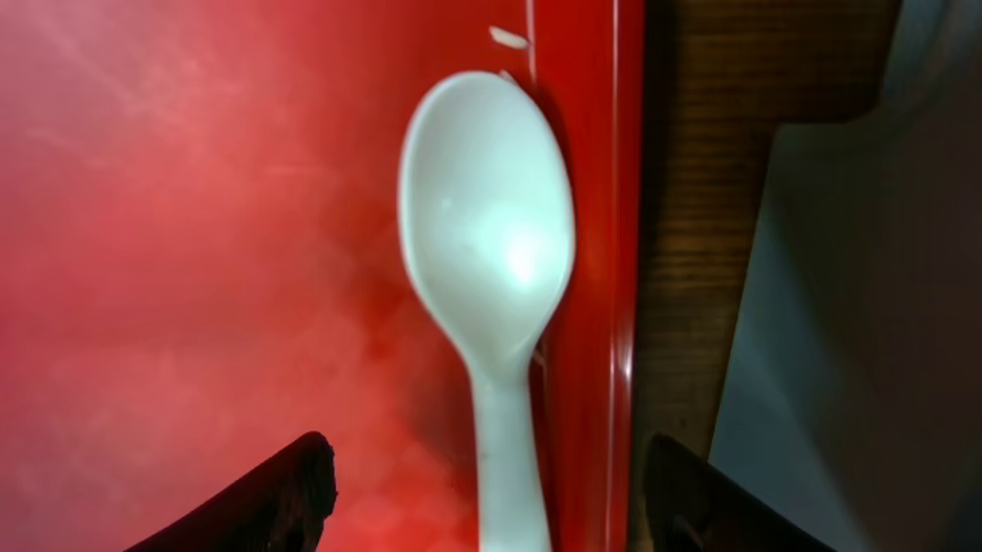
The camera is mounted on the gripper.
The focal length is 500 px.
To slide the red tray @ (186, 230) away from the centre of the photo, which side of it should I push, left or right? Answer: Right
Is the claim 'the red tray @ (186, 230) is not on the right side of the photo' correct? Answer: Yes
